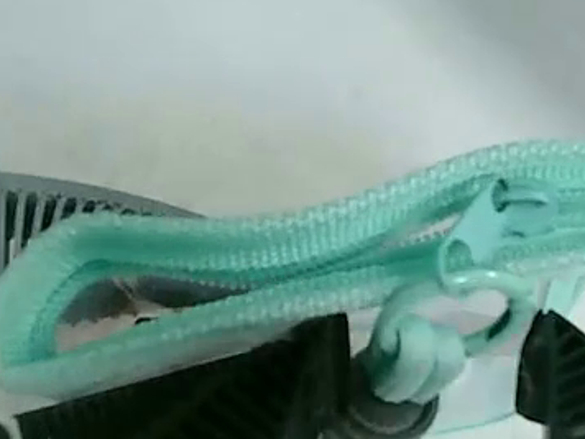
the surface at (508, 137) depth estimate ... 16 inches.
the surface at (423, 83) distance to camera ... 16 inches.
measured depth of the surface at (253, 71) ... 16 inches.
